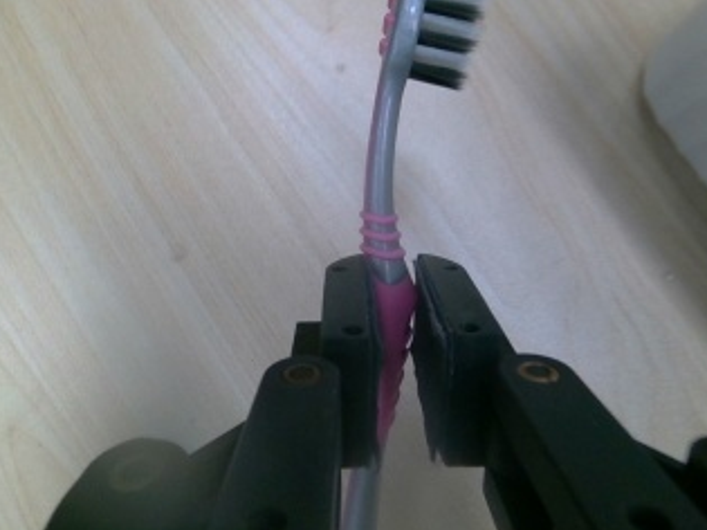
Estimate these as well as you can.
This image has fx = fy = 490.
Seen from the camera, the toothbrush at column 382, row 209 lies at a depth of 0.100 m.
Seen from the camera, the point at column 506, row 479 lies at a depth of 0.074 m.
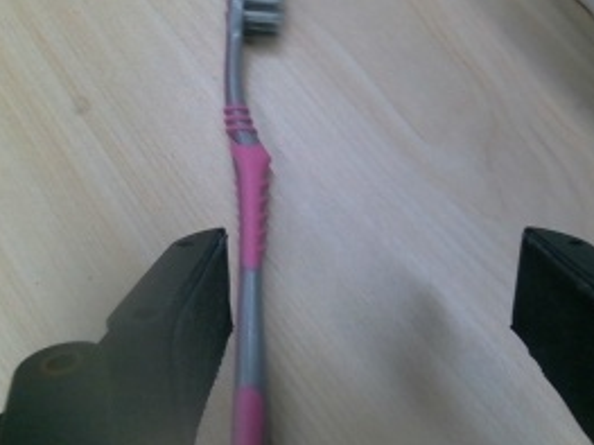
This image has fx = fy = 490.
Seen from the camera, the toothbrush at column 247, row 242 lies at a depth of 0.142 m.
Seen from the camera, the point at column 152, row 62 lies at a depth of 0.166 m.
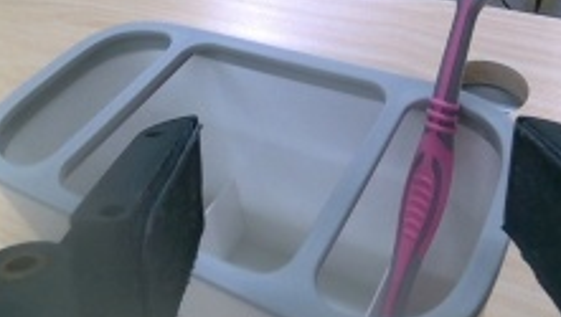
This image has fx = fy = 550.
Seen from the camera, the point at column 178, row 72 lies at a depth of 0.186 m.
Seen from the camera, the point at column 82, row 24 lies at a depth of 0.425 m.
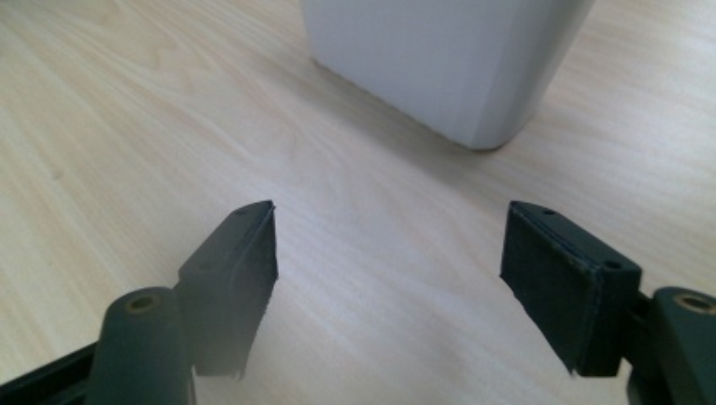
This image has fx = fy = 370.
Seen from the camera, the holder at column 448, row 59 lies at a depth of 0.161 m.
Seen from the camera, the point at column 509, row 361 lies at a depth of 0.147 m.
